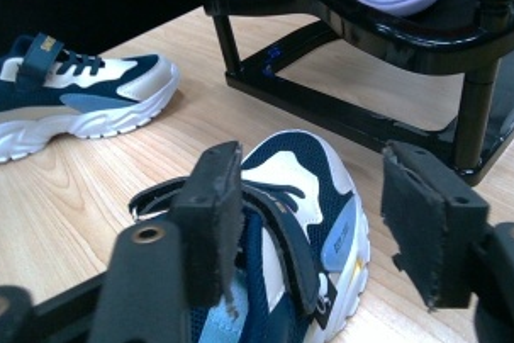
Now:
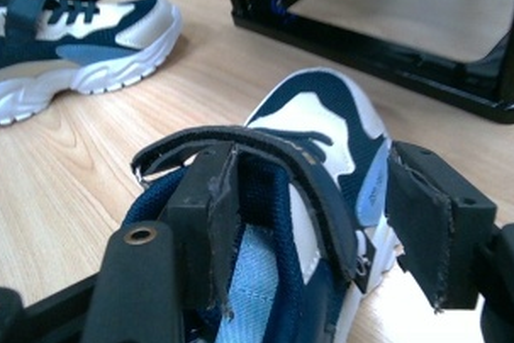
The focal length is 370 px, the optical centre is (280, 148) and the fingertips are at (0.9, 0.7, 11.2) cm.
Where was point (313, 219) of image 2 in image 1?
[280, 258]
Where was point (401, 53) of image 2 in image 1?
[374, 119]
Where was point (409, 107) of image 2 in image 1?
[378, 168]
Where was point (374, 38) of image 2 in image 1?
[352, 104]
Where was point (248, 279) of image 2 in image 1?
[222, 314]
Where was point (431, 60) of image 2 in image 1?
[400, 127]
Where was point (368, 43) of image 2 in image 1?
[346, 108]
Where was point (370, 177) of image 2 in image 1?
[336, 228]
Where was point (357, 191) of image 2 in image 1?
[323, 239]
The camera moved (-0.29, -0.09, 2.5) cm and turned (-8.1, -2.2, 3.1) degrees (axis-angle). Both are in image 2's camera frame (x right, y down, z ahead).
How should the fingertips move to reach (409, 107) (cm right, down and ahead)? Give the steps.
Match in image 1: (378, 168)
Lens distortion: small
Without the rotation = (378, 168) rotated by (8.1, 2.2, -3.1) degrees = (393, 110)
Disparity in x = 393 - 409 = -16 px
Pixels from centre = 393 - 280 = 113 px
Depth = (focal length × move right - pixels from centre × move ahead) / disparity = (370 × (-0.29) - 113 × 2.5) / (-16) = (-107.3 - 282.5) / (-16) = -389.8 / (-16) = 24.4 cm
Right of the camera = (x - centre x) × depth / focal length = (409 - 280) × 24.4 / 370 = 8.5 cm
Down from the camera = (y - centre y) × depth / focal length = (107 - 148) × 24.4 / 370 = -2.7 cm
From the fingertips = (right, down, depth) - fingertips = (8.5, -2.7, 24.4) - (0.9, 0.7, 11.2) = (7.6, -3.4, 13.2) cm
Would closing now pinch that exact spot? no
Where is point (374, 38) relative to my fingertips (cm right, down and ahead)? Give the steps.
Match in image 1: (352, 104)
Lens distortion: small
Without the rotation = (352, 104) rotated by (8.1, 2.2, -3.1) degrees = (365, 45)
Disparity in x = 365 - 374 = -9 px, too small to triangulate
Depth by eye ≈ 27.9 cm
Right of the camera = (x - centre x) × depth / focal length = (374 - 280) × 27.9 / 370 = 7.1 cm
Down from the camera = (y - centre y) × depth / focal length = (38 - 148) × 27.9 / 370 = -8.3 cm
From the fingertips = (right, down, depth) - fingertips = (7.1, -8.3, 27.9) - (0.9, 0.7, 11.2) = (6.2, -9.0, 16.7) cm
Would closing now pinch that exact spot? no
